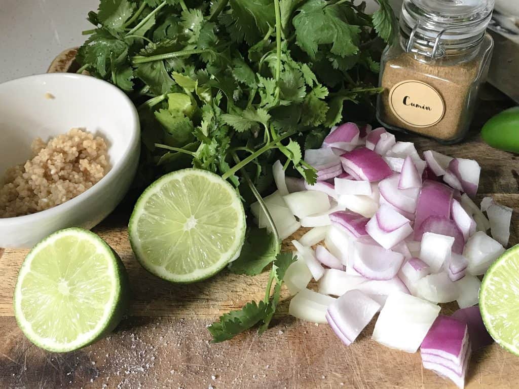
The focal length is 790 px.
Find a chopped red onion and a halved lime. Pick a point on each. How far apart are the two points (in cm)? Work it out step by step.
Chopped red onion: at (404, 322), depth ~ 33.7 cm
Halved lime: at (70, 291), depth ~ 33.3 cm
Difference across the image ~ 14.2 cm
Depth difference = 33.7 - 33.3 = 0.4 cm
Total distance = sqrt(difference across the image**2 + depth difference**2) = sqrt(14.2**2 + 0.4**2) = 14.2 cm
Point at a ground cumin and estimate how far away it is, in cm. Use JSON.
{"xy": [443, 83], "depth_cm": 39.4}
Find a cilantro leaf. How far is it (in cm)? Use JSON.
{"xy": [238, 321], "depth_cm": 33.4}
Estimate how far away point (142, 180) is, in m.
0.399
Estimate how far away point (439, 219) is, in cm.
36.4
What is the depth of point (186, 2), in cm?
40.7
